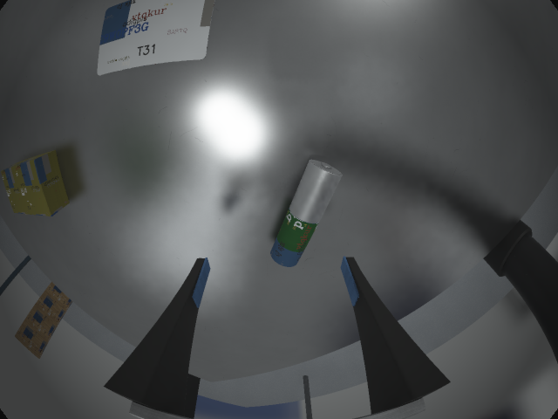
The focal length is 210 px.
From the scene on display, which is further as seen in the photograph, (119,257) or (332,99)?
(119,257)

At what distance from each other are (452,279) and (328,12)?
30.1cm

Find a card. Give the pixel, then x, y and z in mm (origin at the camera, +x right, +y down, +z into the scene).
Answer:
[153,33], at (-76, -107, 82)

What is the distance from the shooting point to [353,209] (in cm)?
14.5

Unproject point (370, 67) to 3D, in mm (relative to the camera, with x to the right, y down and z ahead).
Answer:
(55, -84, 99)

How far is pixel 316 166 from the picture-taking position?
0.11 metres

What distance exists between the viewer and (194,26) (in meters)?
0.08

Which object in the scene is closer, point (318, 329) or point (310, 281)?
point (310, 281)

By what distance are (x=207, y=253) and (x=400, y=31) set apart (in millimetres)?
212

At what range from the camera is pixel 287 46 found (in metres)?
0.10

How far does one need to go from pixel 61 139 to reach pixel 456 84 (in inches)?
12.46

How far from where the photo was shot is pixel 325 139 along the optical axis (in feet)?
0.40

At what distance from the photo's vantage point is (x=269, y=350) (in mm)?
246

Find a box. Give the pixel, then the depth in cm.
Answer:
(47,185), 10.4 cm

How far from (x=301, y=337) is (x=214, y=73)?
0.27m

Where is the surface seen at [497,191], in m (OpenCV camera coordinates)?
(0.230, -0.019, 0.139)

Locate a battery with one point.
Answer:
(305,212)

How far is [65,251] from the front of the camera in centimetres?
16.4

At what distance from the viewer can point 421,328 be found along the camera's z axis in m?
1.89

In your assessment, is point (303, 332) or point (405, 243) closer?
point (405, 243)
